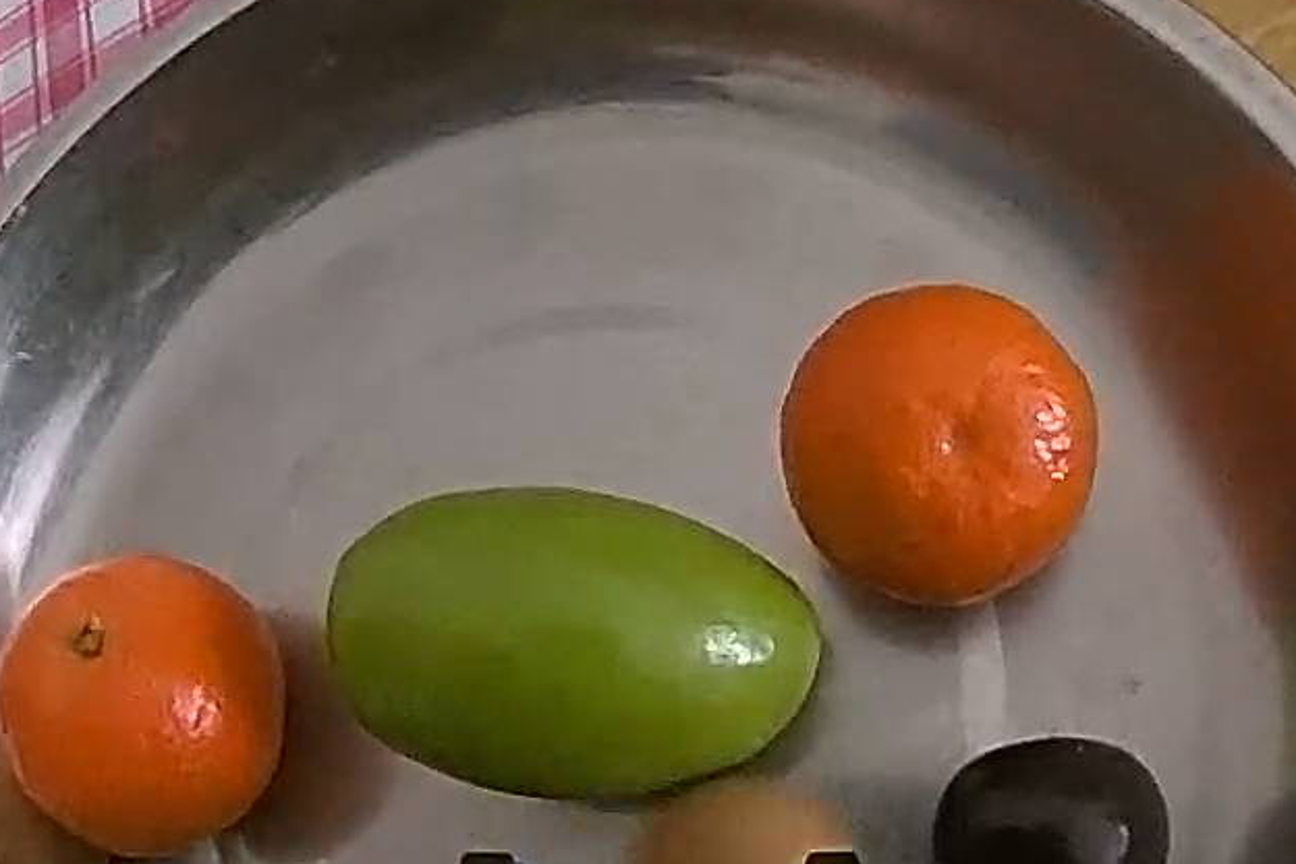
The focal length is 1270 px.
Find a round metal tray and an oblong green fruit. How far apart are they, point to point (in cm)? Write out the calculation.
Round metal tray: pixel (521, 185), depth ≈ 18.8 cm
Oblong green fruit: pixel (544, 643), depth ≈ 13.9 cm
Difference in the image plane ≈ 6.7 cm
Depth difference = 18.8 − 13.9 = 4.9 cm
Straight-line distance = √(difference in the image plane² + depth difference²) = √(6.7² + 4.9²) = 8.3 cm
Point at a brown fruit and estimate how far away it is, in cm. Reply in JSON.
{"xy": [13, 858], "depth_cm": 16.3}
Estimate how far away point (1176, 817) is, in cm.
14.5
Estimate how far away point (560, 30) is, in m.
0.181
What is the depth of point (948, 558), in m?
0.138
